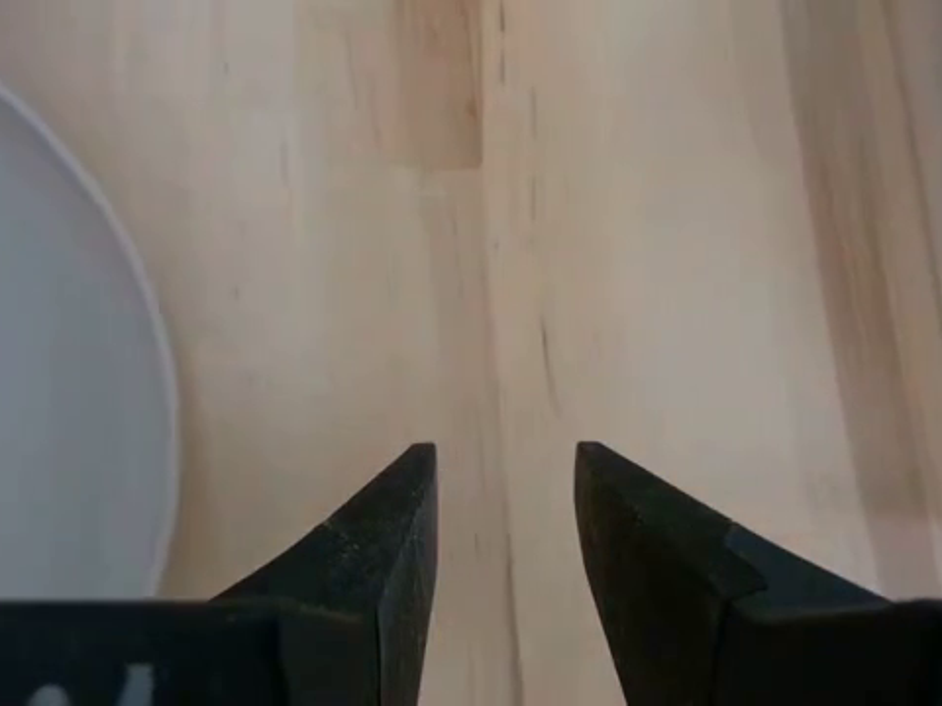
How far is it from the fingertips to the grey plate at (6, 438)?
11 cm
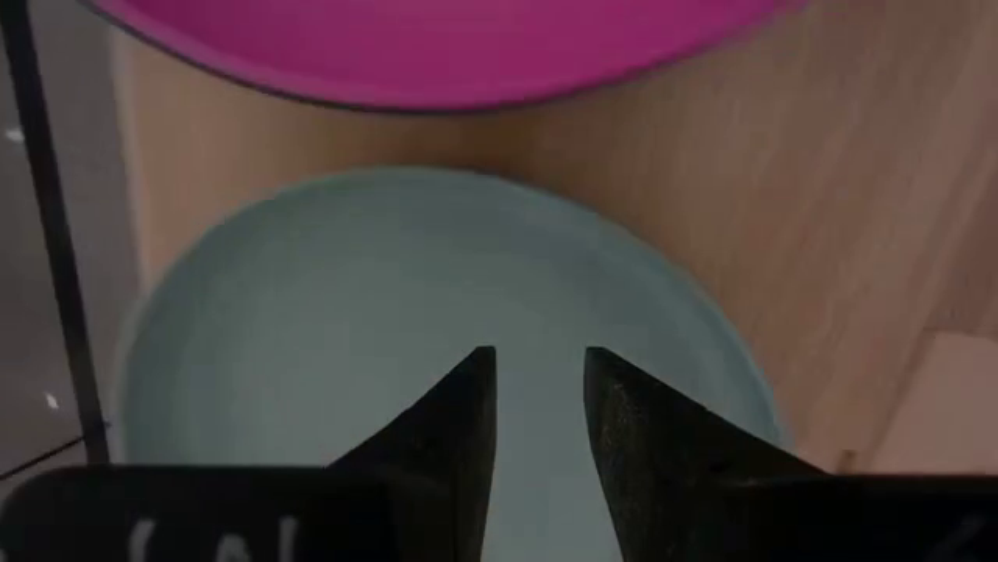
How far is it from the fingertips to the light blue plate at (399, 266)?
7 cm
